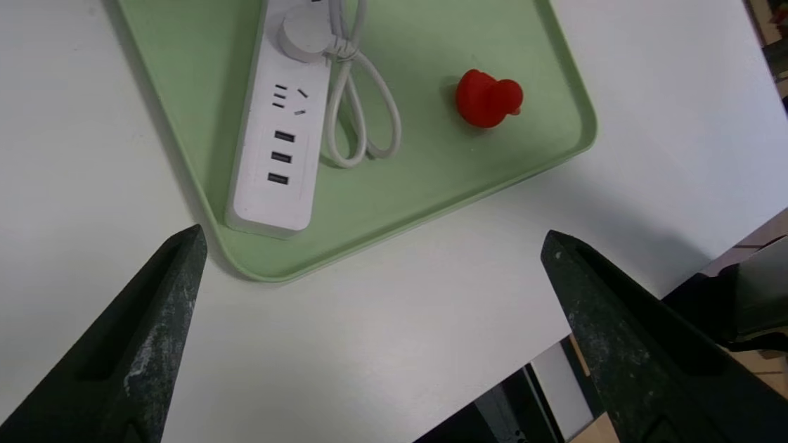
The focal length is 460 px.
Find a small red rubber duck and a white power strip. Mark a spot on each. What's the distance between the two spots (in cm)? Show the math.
Small red rubber duck: pixel (488, 99), depth ≈ 35.9 cm
White power strip: pixel (282, 133), depth ≈ 27.9 cm
Difference across the image ≈ 16.2 cm
Depth difference = 35.9 − 27.9 = 8.0 cm
Distance = √(difference across the image² + depth difference²) = √(16.2² + 8.0²) = 18.1 cm
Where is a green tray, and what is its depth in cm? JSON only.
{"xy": [521, 158], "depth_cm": 39.7}
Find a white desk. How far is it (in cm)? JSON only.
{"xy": [15, 126], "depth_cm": 25.4}
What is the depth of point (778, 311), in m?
0.411
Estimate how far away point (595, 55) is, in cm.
46.2
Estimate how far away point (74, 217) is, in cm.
25.9
